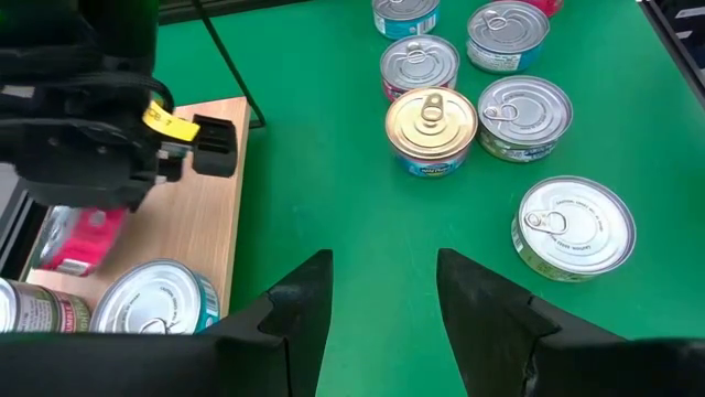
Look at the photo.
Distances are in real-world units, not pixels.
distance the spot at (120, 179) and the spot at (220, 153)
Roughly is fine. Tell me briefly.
Roughly 64mm.
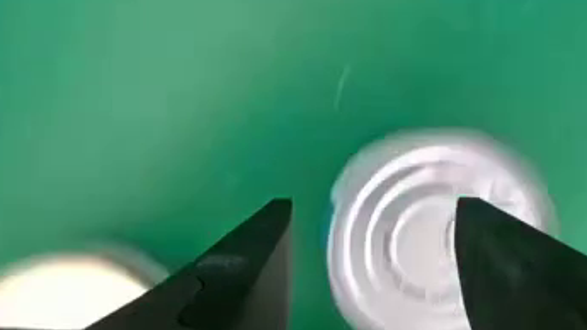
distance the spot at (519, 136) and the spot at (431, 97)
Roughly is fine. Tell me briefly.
Roughly 42mm.
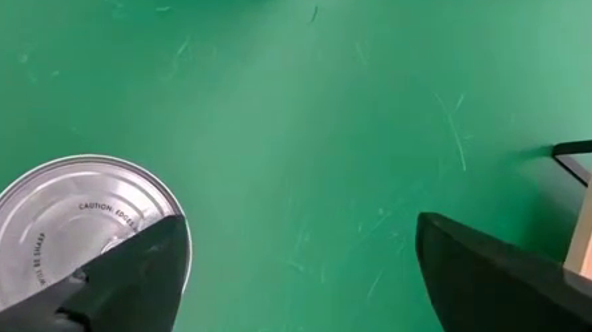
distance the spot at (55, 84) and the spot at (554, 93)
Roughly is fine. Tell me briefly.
Roughly 366mm.
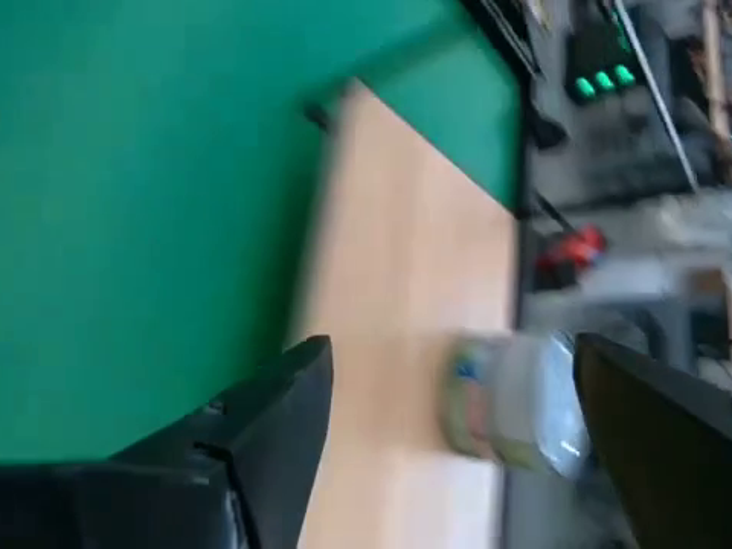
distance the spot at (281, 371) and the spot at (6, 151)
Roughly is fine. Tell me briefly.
Roughly 176mm.
